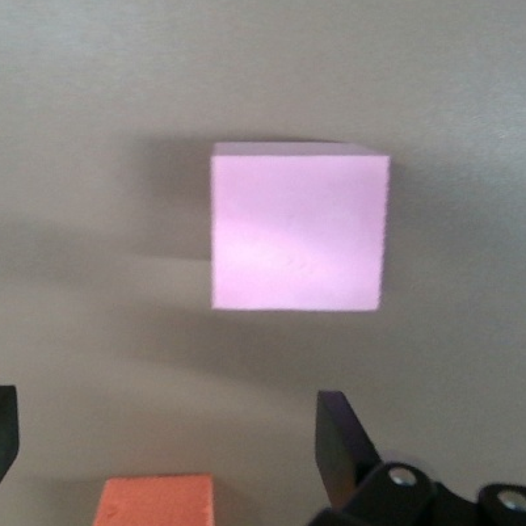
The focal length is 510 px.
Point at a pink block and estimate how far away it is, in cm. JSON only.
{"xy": [298, 206], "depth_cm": 18.7}
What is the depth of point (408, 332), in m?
0.261
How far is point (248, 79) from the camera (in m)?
0.233
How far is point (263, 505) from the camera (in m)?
0.290
